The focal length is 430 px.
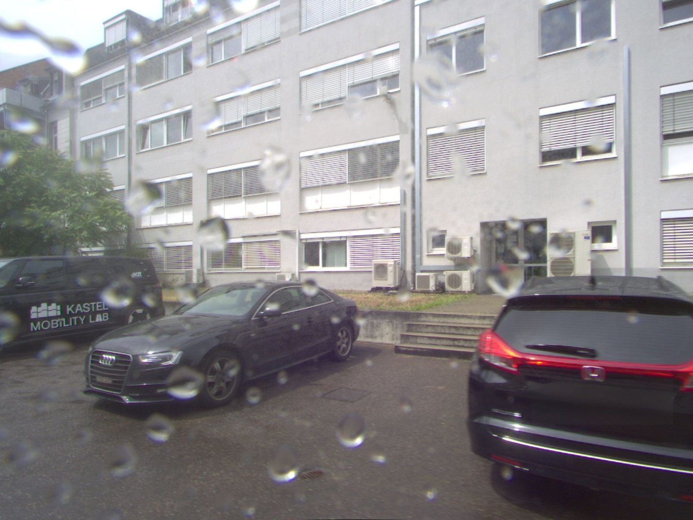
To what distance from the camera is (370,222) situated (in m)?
15.1

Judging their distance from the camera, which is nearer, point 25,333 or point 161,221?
point 25,333

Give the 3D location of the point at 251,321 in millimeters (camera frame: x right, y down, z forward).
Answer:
(-1246, 782, 5619)

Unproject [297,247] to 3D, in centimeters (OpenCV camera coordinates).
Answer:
(-191, -46, 1672)

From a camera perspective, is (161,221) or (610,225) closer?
(610,225)

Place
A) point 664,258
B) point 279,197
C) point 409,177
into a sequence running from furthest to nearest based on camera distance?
point 279,197 > point 409,177 > point 664,258

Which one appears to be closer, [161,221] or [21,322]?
[21,322]

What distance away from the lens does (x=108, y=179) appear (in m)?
20.7

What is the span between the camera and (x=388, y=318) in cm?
868

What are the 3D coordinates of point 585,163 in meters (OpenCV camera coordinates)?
(6.63, -2.56, 11.72)

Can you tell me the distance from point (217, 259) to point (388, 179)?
10138 mm

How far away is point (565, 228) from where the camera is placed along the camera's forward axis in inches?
470

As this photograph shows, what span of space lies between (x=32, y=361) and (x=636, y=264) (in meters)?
13.7

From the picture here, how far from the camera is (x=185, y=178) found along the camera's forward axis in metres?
20.6

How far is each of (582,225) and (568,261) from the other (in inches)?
45.2

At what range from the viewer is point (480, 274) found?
1315 centimetres

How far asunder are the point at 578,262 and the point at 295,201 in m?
10.2

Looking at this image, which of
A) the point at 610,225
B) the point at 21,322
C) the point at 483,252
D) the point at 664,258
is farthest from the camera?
the point at 483,252

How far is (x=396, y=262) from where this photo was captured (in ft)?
46.5

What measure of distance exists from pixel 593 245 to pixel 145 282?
1170cm

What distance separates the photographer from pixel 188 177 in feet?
66.7

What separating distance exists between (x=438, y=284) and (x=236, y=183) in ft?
33.2

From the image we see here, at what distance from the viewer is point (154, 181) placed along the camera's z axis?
847 inches
